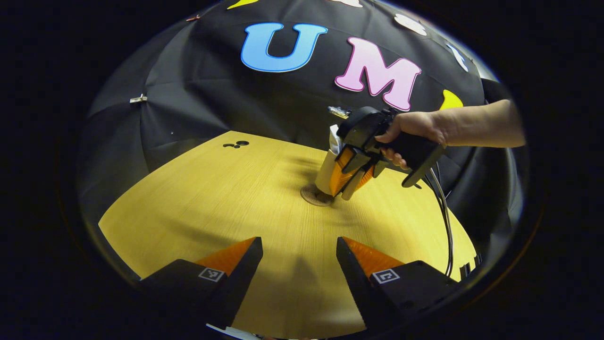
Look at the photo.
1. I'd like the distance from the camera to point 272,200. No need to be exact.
0.30 meters
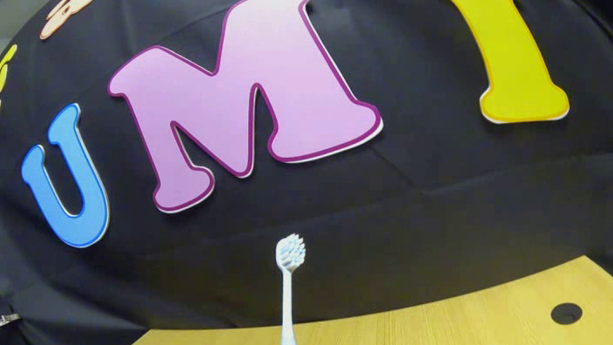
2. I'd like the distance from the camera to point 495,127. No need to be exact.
0.30 meters
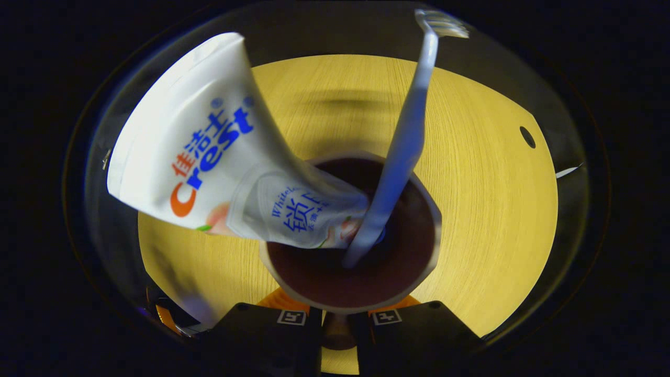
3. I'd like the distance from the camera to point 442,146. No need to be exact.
0.16 meters
